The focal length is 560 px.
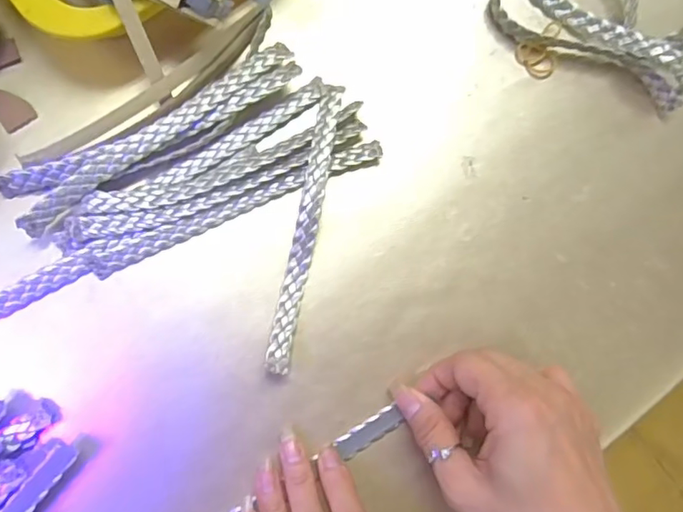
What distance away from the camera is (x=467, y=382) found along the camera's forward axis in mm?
278

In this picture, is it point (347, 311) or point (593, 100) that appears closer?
point (347, 311)

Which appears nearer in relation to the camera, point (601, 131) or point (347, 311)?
point (347, 311)

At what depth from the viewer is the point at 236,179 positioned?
0.305 metres

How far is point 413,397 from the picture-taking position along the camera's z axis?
0.974ft

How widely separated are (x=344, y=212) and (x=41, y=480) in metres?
0.212

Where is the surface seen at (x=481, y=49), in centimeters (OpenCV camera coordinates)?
(8.5, -12.7, 35.4)

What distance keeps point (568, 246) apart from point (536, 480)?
0.488ft

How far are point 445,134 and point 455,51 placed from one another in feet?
0.187

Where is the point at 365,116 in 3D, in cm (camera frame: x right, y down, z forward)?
(1.4, -8.2, 33.2)

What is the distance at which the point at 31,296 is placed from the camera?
0.283m

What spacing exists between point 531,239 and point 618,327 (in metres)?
0.072

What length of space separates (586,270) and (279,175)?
0.189m

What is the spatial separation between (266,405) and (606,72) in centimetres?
29.0

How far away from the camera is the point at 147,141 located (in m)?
0.292

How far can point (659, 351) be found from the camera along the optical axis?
13.42 inches

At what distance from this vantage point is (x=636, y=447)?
3.495ft

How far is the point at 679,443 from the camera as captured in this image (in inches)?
42.37

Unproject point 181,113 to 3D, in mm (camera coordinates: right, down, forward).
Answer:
(-87, -77, 297)

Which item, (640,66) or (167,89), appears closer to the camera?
(167,89)

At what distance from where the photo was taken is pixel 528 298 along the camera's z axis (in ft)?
1.091
